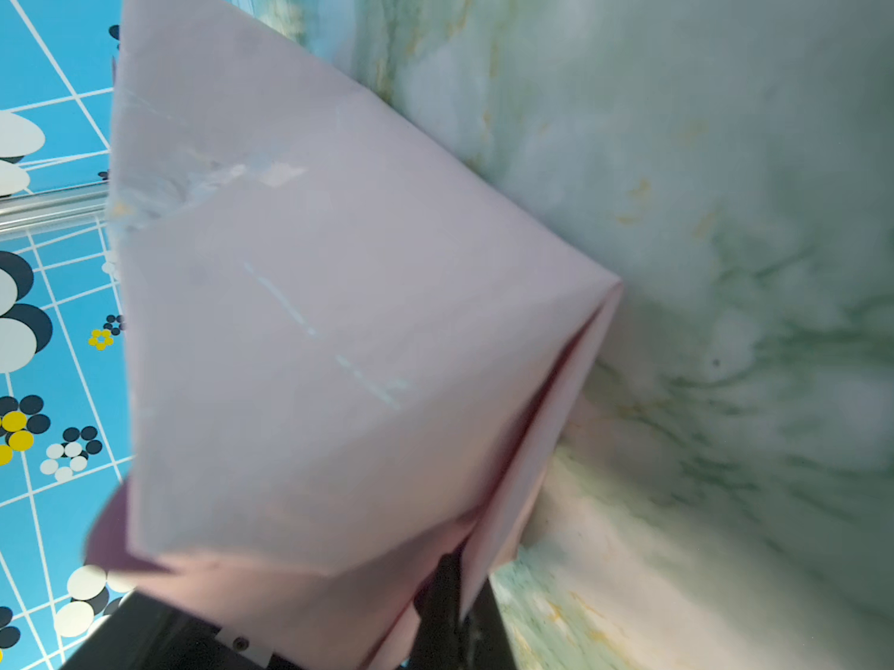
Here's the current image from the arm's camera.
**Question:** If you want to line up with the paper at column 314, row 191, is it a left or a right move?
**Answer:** Easy: left.

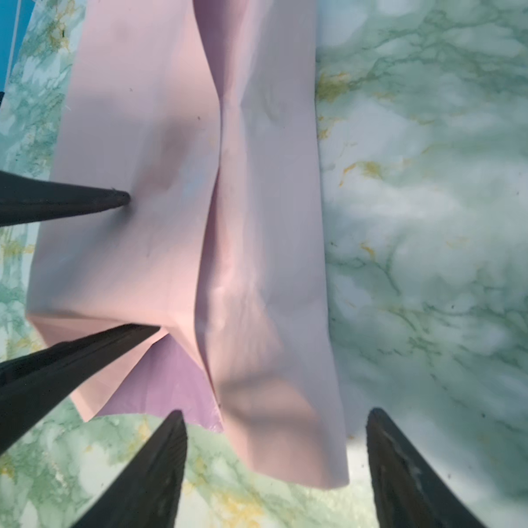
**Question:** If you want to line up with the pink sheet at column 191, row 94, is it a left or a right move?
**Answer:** Easy: left.

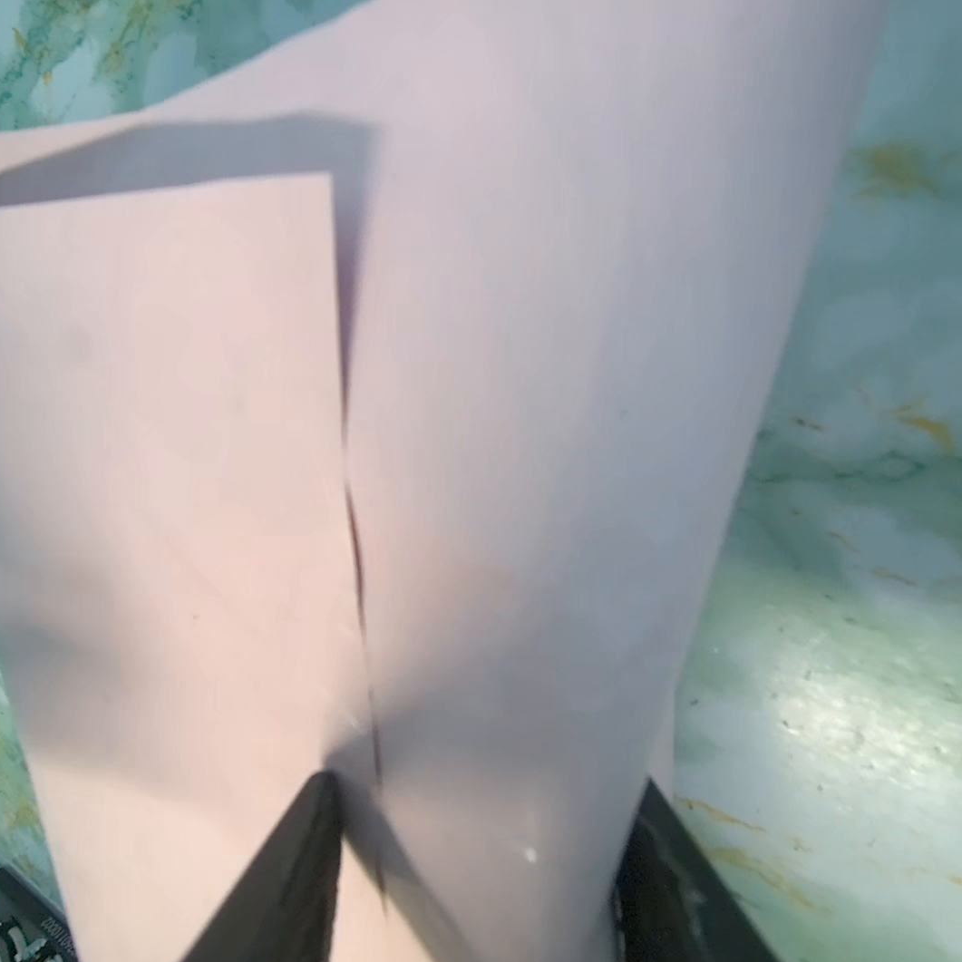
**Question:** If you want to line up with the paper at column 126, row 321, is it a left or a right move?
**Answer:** Easy: left.

